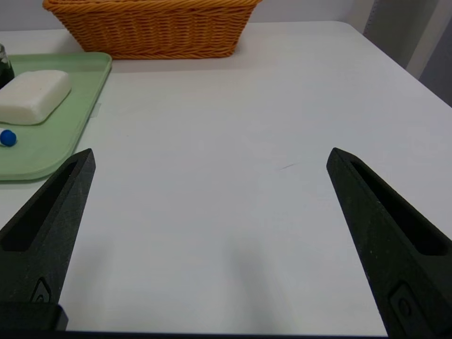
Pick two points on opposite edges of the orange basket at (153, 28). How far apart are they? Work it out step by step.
Actual size: about 24.4 cm
Edges: (67, 29), (243, 29)
Apparent size = 243 - 67 = 176 px
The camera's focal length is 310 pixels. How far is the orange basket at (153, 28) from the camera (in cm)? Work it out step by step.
Distance = focal length * actual size / apparent size = 310 * 24.4 / 176 = 43.0 cm
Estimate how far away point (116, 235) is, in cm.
22.4
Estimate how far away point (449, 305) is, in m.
0.061
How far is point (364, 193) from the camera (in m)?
0.093
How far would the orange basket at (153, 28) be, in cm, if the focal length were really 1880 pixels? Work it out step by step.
Distance = focal length * actual size / apparent size = 1880 * 24.4 / 176 = 260.6 cm
